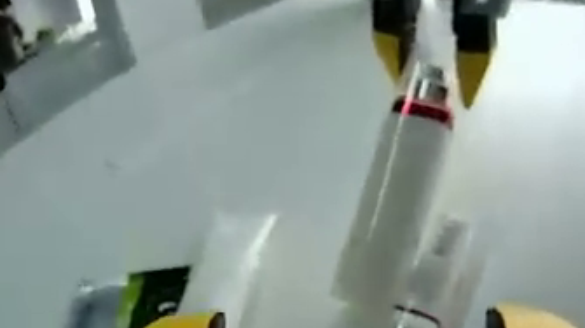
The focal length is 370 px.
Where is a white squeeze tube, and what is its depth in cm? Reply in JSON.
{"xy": [399, 192], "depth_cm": 19.6}
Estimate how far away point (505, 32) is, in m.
0.622
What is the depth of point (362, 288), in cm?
18.7
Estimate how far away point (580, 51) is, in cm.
50.9
